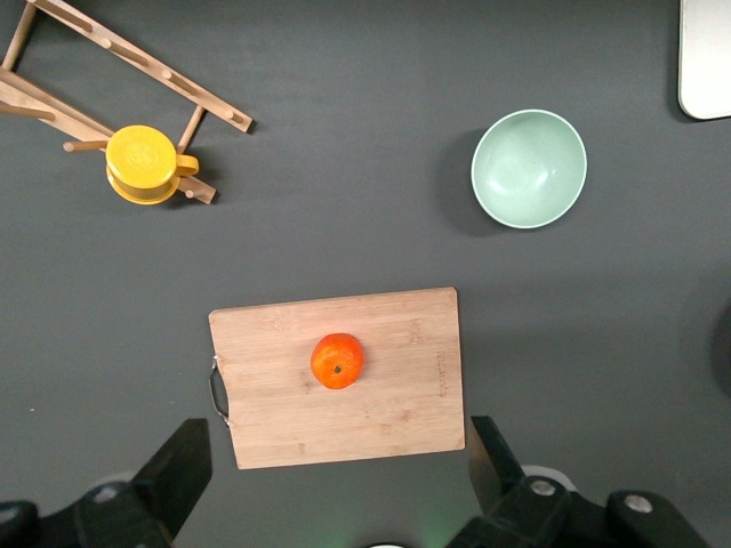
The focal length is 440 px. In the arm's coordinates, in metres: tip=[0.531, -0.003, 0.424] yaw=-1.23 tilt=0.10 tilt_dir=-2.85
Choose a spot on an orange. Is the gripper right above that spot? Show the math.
Orange: at (337, 361)
Spot straight below the gripper: (362, 264)
Gap right in the picture ≈ -0.032 m
Gap up in the picture ≈ -0.109 m
Picture right, in the arm's axes = (cos(yaw), sin(yaw)) = (cos(-1.23), sin(-1.23)) = (0.334, -0.942)
Picture up, in the arm's axes = (-sin(yaw), cos(yaw)) = (0.942, 0.334)
Move = gap right × picture right + gap up × picture up = -0.032 × (0.334, -0.942) + (-0.109) × (0.942, 0.334) = (-0.113, -0.006) m
Goal = tip + move = (0.531, -0.003) + (-0.113, -0.006) = (0.418, -0.009) m
Distance to move = √((-0.113)² + (-0.006)²) = 0.113 m
Lined up (within 0.02 m)? 0.113 ≥ 0.02, so no
